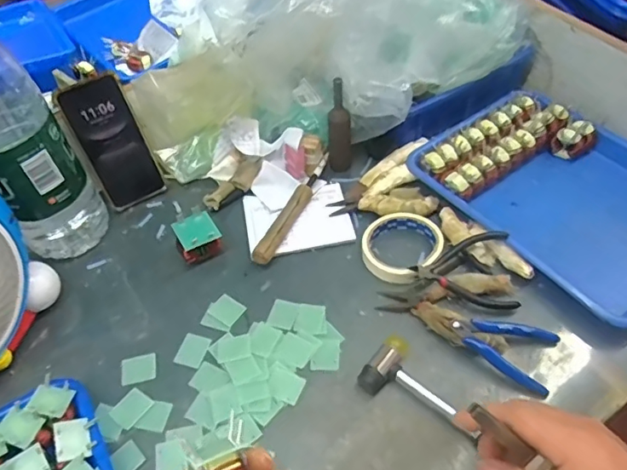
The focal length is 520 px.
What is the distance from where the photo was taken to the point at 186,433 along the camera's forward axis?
0.506m

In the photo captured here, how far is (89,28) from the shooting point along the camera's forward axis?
997mm

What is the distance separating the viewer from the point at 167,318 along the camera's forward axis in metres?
0.588

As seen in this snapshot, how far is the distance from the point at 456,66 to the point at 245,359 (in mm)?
446

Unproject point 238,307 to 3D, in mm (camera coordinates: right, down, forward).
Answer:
(-85, 83, 588)

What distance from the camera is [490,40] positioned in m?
0.672

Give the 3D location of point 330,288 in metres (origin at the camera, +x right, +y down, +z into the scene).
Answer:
(0.019, 0.062, 0.600)

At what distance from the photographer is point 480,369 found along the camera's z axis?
53.7cm

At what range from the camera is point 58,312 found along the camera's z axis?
60.8 cm

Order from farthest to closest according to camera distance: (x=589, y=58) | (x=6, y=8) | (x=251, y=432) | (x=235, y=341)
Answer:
1. (x=6, y=8)
2. (x=589, y=58)
3. (x=235, y=341)
4. (x=251, y=432)

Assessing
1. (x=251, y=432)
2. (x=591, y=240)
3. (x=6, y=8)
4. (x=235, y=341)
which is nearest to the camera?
(x=251, y=432)

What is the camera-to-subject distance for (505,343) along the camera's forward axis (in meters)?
0.538

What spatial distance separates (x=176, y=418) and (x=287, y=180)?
0.323m

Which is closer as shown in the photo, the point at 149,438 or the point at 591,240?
the point at 149,438

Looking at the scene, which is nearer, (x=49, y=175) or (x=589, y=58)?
(x=49, y=175)

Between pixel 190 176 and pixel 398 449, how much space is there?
44.6cm

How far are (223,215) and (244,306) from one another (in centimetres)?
14.9

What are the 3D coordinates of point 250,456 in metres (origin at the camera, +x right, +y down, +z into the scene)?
(-0.035, 0.122, 0.285)

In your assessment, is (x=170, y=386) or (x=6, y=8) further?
(x=6, y=8)

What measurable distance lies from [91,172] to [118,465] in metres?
0.354

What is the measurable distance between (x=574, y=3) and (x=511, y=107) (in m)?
0.210

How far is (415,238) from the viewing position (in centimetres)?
63.6

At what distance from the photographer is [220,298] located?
60.0cm
